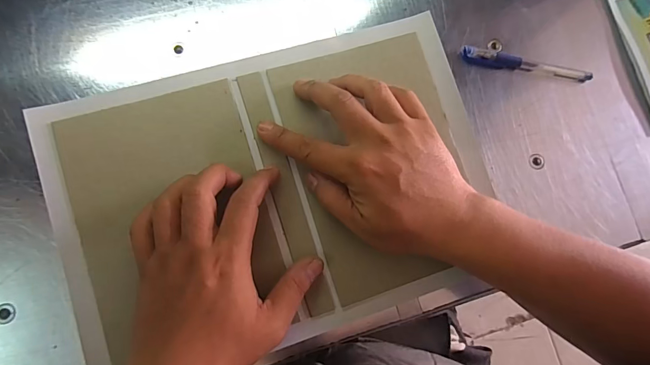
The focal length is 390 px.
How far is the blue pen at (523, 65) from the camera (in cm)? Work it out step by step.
Edge pixels: (460, 53), (593, 76)
True size across the view ≈ 14.8 cm
Size in the image = √((593 - 460)² + (76 - 53)²) = 135 px
Distance from the camera = focal length · true size / size in the image = 390 · 14.8 / 135 = 42.8 cm
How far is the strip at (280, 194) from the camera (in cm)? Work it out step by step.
Edge pixels: (248, 74), (322, 314)
True size across the view ≈ 21.0 cm
Size in the image = √((322 - 248)² + (314 - 74)²) = 251 px
Distance from the camera = focal length · true size / size in the image = 390 · 21.0 / 251 = 32.6 cm
